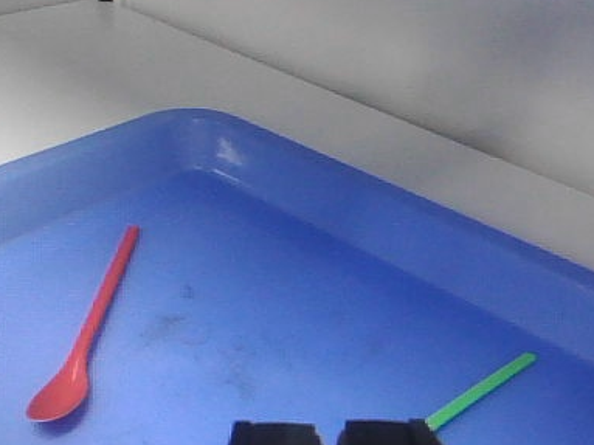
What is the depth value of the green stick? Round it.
About 29 cm
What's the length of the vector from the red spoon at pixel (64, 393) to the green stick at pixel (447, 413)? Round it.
About 14 cm
